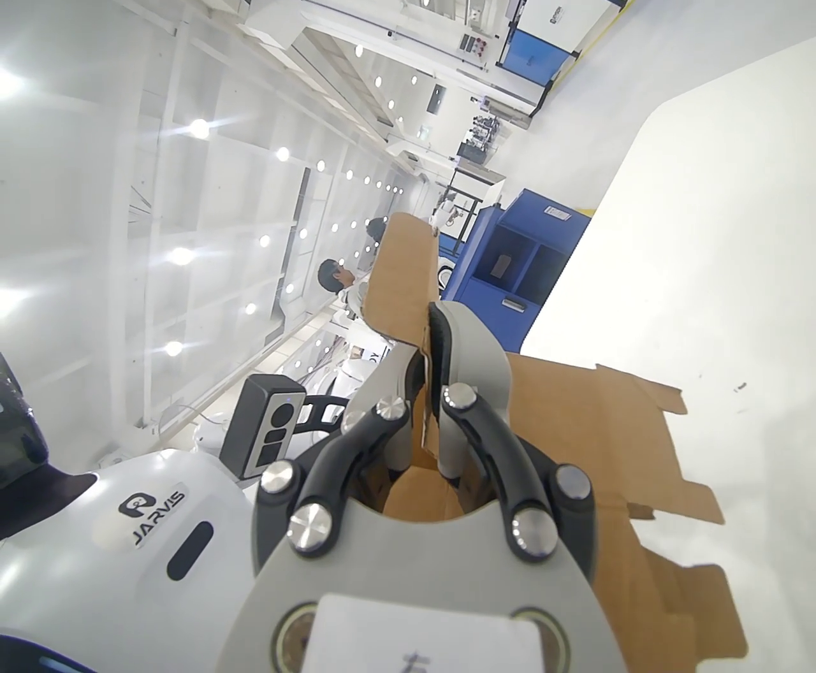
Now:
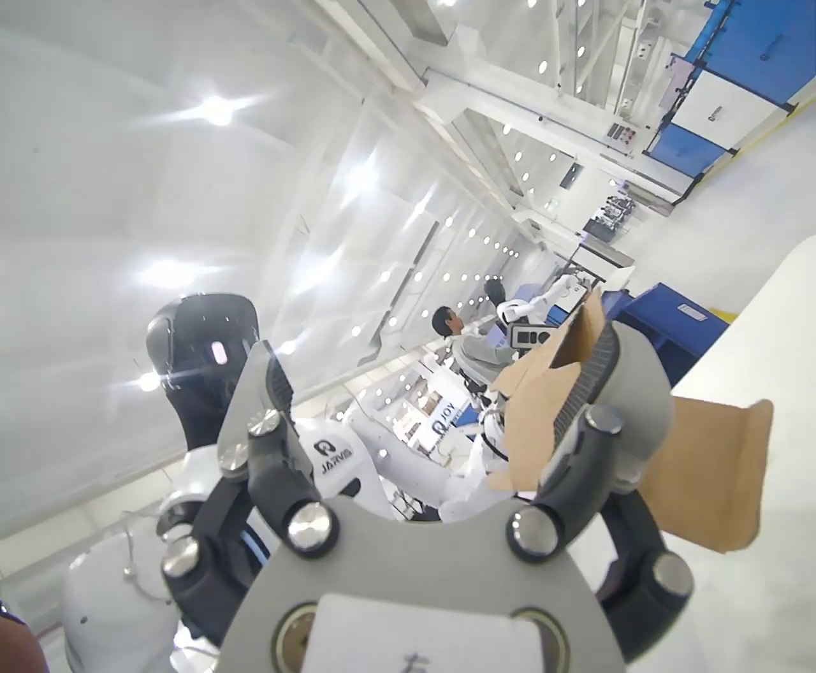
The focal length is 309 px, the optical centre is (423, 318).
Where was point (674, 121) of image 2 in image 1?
[520, 26]
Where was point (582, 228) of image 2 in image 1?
[456, 153]
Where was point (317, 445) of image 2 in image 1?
[125, 505]
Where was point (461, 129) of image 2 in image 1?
[306, 54]
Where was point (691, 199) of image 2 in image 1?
[545, 108]
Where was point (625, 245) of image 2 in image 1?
[496, 163]
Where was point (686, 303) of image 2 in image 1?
[551, 204]
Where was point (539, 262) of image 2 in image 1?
[424, 195]
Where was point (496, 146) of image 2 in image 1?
[350, 70]
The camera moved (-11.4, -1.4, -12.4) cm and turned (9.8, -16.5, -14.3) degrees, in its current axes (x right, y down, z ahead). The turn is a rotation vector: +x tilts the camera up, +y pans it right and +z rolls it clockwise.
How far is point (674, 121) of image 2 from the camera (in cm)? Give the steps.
In image 1: (520, 26)
Lens distortion: too large to triangulate
Depth by eye ≈ 428.1 cm
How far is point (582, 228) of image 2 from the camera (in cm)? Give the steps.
In image 1: (456, 153)
Lens distortion: small
Without the rotation = (456, 153) rotated by (-9.8, 16.5, 14.3) degrees = (580, 228)
Shift in x = 580 - 582 = -2 px, too small to triangulate
Depth by eye ≈ 638.5 cm
